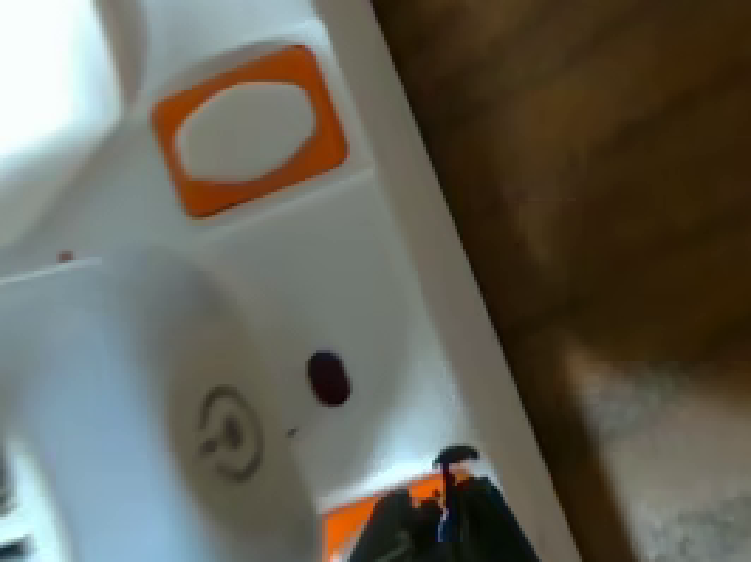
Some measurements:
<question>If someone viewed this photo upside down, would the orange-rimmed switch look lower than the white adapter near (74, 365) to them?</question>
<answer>yes</answer>
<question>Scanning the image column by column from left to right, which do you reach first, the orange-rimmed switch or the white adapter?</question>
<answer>the white adapter</answer>
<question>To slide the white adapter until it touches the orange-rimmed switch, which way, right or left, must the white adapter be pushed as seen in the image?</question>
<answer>right</answer>
